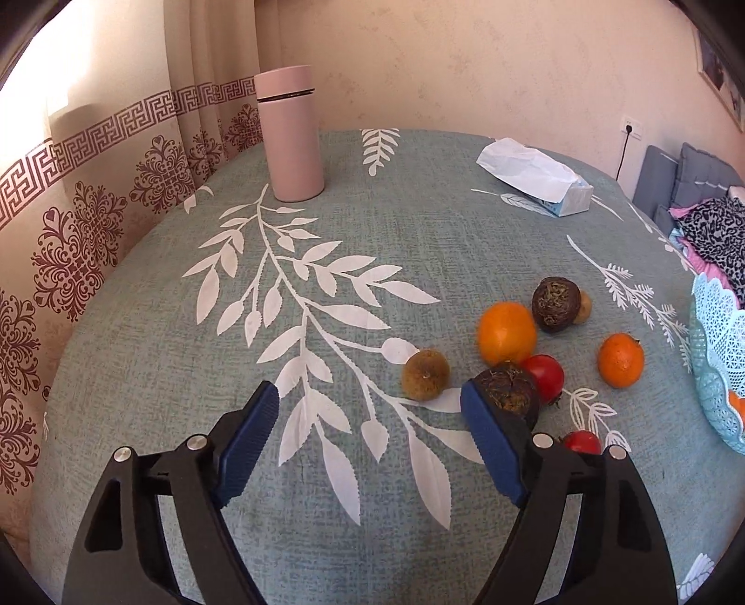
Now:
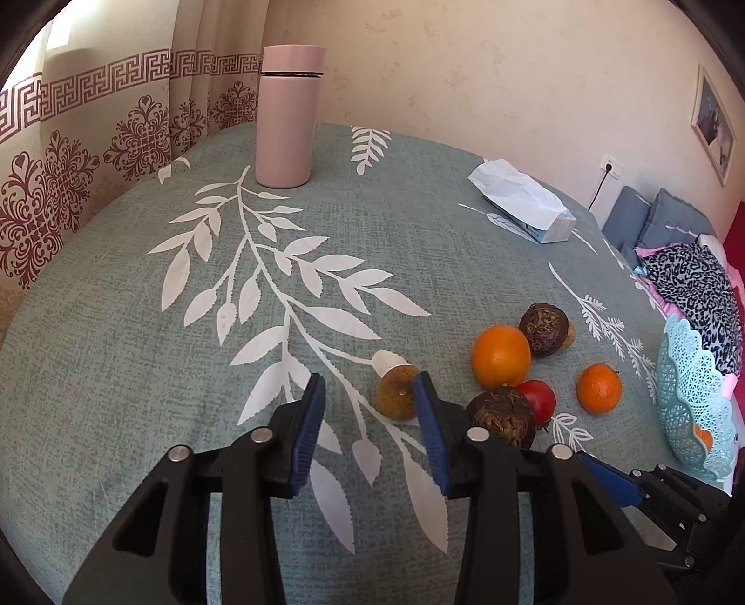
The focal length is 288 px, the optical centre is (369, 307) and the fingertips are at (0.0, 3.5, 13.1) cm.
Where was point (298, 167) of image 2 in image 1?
[309, 179]
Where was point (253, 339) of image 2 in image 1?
[275, 339]
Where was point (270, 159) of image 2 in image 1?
[282, 177]
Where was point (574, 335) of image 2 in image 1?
[592, 306]
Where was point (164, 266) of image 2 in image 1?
[196, 286]
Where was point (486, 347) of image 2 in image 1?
[489, 326]
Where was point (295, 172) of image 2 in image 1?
[308, 184]
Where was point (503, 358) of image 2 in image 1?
[505, 335]
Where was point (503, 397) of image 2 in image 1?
[501, 374]
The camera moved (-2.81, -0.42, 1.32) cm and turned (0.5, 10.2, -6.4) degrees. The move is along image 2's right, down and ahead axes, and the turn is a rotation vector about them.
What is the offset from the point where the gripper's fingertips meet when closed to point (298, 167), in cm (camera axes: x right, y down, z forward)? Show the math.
Same point in image 1: (309, 179)
Lens distortion: too large to triangulate
Depth by eye ~ 27.8 cm
Right of the camera ~ -7.7 cm
Down from the camera ~ -15.2 cm
From the fingertips = (right, down, depth) - fingertips = (-7.7, -15.2, 27.8) - (0.0, 3.5, 13.1) = (-7.7, -18.7, 14.7) cm
Would closing now pinch that exact spot? no
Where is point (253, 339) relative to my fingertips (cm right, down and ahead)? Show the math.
Same point in image 1: (275, 339)
Lens distortion: small
Without the rotation = (275, 339) rotated by (-0.5, -10.2, 6.4) degrees = (211, 330)
Disparity in x = 211 - 253 = -42 px
Pixels from centre = 211 - 369 = -158 px
Depth = (focal length * move right - pixels from centre * move ahead) / disparity = (288 * (-2.81) - (-158) * 1.32) / (-42) = (-809.28 - (-208.56)) / (-42) = -600.72 / (-42) = 14.3 cm
Right of the camera ~ -6.1 cm
Down from the camera ~ 1.7 cm
From the fingertips = (right, down, depth) - fingertips = (-6.1, 1.7, 14.3) - (0.0, 3.5, 13.1) = (-6.1, -1.8, 1.2) cm
Would closing now pinch that exact spot? no
